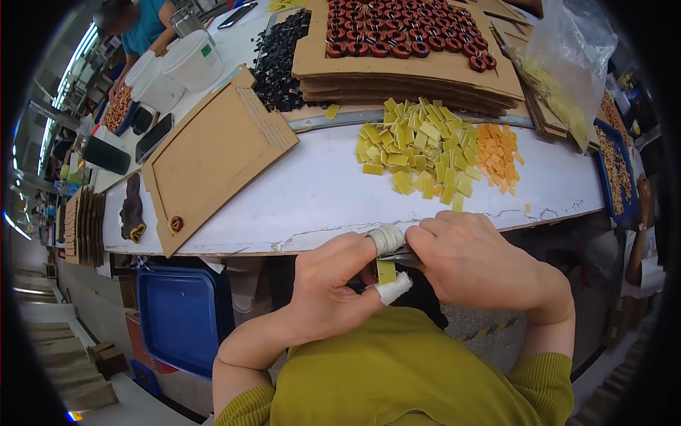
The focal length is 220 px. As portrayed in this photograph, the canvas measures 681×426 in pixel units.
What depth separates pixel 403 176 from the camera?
29.2 cm

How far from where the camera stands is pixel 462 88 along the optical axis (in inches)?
9.10

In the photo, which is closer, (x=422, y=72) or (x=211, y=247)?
(x=422, y=72)

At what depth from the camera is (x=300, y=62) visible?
23.7 cm

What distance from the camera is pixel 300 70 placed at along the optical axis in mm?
238

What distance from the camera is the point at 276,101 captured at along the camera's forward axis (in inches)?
12.78

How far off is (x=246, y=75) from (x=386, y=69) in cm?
27.4

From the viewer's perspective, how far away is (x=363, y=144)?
0.304 meters

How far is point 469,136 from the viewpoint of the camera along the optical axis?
0.286m

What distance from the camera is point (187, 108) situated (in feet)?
1.247

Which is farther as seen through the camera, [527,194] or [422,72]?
[527,194]

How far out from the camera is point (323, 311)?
154 millimetres

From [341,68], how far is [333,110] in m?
0.085

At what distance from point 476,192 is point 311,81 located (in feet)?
0.968

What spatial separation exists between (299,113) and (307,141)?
0.186 feet

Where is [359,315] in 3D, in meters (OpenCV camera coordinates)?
(0.015, 0.078, 0.157)

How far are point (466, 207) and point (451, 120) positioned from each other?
13.1 cm

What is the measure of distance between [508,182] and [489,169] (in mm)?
45

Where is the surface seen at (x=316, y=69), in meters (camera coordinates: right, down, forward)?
(-0.030, -0.190, 0.238)

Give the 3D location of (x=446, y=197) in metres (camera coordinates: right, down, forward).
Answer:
(0.153, -0.026, 0.284)

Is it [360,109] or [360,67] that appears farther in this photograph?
[360,109]
